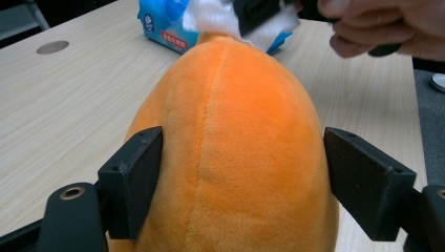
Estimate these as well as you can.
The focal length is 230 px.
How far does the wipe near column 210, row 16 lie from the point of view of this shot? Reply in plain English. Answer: Roughly 13.7 centimetres from the viewpoint.
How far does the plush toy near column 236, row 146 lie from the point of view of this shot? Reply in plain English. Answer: Roughly 7.3 centimetres from the viewpoint.
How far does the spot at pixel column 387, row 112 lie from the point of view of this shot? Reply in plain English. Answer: Roughly 22.8 centimetres from the viewpoint.
